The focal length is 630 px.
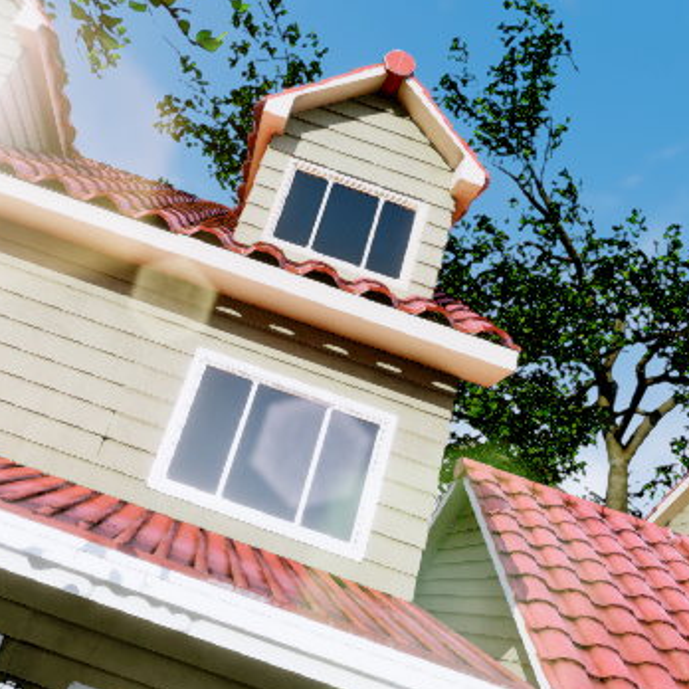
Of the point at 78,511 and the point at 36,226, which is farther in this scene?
the point at 36,226

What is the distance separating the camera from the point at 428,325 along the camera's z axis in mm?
6044

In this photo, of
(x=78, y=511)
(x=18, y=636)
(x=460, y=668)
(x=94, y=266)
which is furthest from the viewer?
(x=94, y=266)

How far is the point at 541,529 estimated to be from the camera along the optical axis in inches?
362

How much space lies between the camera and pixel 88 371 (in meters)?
5.48

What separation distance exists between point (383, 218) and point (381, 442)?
2460 mm

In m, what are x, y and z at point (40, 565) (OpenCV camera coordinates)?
(-1.63, 1.18, 3.13)

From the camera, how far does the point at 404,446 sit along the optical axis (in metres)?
6.08

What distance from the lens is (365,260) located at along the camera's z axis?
6.74m

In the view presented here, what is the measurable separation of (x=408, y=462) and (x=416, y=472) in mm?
112

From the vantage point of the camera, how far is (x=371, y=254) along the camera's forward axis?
22.3 feet

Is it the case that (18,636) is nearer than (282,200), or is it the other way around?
(18,636)

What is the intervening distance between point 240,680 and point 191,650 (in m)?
0.46

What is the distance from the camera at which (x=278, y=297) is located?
19.4 ft

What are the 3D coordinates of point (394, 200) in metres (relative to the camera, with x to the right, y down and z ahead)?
(0.49, -1.55, 7.11)

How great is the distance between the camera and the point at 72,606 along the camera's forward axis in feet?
15.7

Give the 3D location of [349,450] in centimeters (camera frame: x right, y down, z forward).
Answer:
(1, 99, 598)

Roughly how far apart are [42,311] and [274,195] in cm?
267

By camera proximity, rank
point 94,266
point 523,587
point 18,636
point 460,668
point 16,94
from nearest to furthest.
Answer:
point 460,668, point 18,636, point 94,266, point 16,94, point 523,587

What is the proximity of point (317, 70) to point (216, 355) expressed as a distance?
15735 mm

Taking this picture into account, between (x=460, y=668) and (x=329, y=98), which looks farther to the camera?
(x=329, y=98)

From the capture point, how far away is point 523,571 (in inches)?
315

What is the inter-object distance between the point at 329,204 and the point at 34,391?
11.8 ft
